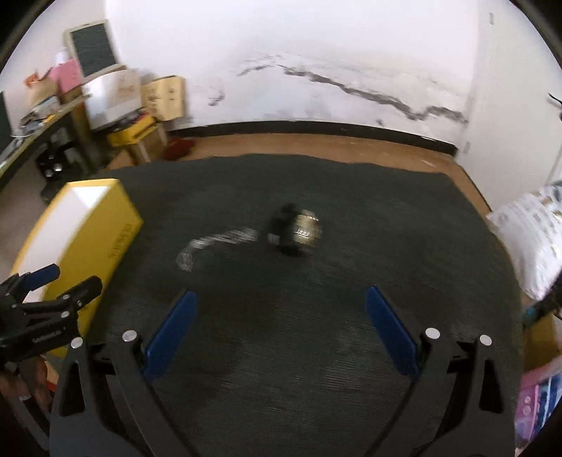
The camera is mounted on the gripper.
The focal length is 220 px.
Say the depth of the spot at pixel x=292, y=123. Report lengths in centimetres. 146.5
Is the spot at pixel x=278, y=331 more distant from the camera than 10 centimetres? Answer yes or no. Yes
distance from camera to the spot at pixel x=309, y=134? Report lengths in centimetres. 150.8
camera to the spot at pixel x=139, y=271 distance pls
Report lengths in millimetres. 289
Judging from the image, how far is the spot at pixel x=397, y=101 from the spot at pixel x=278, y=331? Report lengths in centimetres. 165.4
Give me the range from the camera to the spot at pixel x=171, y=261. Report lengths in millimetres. 301
